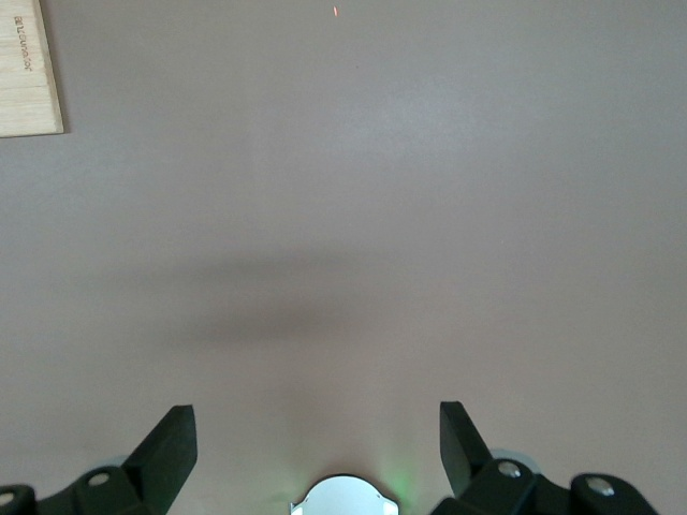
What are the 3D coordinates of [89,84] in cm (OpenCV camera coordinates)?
(-37.5, -25.6, 60.1)

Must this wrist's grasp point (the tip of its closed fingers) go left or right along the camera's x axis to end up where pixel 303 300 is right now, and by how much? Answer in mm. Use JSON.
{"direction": "left", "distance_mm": 57}

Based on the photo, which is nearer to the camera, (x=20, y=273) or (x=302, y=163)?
(x=302, y=163)

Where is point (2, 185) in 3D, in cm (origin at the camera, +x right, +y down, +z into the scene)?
(-52.8, -11.4, 63.2)

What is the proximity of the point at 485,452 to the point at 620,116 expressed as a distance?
0.650 meters

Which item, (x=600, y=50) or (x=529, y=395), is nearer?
(x=600, y=50)

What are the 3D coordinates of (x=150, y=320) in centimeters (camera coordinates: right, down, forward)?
(-31.6, 9.9, 66.9)

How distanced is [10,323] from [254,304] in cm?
40.9

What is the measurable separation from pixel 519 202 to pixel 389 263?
21.4 cm

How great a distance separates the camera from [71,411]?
705 millimetres

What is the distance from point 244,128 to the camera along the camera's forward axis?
0.608 metres

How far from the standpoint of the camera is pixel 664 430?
2.242 feet

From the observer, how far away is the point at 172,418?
134 millimetres

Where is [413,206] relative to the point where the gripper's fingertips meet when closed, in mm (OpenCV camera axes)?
(112, -139, 460)

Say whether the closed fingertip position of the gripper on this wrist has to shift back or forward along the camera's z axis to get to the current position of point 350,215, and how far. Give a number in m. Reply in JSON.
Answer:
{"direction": "forward", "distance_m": 0.465}

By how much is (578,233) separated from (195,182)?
1.913 ft

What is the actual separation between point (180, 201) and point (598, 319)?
0.675 meters

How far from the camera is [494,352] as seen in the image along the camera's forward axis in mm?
666

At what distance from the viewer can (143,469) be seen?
4.47 inches

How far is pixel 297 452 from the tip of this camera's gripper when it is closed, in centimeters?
61.4

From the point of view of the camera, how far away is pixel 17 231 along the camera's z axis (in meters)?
0.646

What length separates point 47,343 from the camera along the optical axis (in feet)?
2.236

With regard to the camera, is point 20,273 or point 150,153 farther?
point 20,273

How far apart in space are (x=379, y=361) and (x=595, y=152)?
0.452 metres

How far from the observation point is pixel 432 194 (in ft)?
2.035
